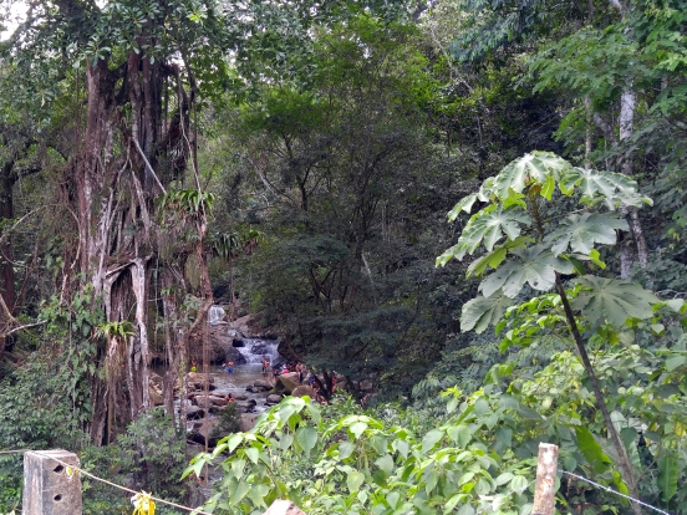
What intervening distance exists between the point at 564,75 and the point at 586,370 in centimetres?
472

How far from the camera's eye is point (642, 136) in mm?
7991

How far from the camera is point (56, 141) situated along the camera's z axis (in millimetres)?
11783

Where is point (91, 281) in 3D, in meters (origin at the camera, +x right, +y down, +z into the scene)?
(-3.49, 0.33, 9.84)

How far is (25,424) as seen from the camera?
9.03 meters

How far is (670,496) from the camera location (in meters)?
3.77

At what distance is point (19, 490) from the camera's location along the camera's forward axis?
836 cm

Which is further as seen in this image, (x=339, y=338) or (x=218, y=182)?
(x=218, y=182)

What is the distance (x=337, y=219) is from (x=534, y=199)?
416 inches

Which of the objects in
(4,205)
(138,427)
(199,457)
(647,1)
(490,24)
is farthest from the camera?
(4,205)

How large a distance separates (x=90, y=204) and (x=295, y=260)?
13.0 feet

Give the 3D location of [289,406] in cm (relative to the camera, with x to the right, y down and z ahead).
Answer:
(-25, 69, 332)

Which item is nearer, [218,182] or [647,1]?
[647,1]

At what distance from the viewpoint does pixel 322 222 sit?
1392 cm

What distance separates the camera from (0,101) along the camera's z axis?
33.2 ft

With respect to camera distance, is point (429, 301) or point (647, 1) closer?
point (647, 1)

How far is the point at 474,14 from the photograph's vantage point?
1199cm

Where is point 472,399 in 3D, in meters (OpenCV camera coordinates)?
(0.66, 0.74, 3.79)

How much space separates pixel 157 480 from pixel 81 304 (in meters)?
2.61

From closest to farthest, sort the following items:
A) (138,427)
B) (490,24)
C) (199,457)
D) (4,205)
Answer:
(199,457) < (138,427) < (490,24) < (4,205)

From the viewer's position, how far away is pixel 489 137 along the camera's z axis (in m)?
14.1

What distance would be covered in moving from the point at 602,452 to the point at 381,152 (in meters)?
10.6

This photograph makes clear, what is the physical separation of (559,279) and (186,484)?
7.27 m
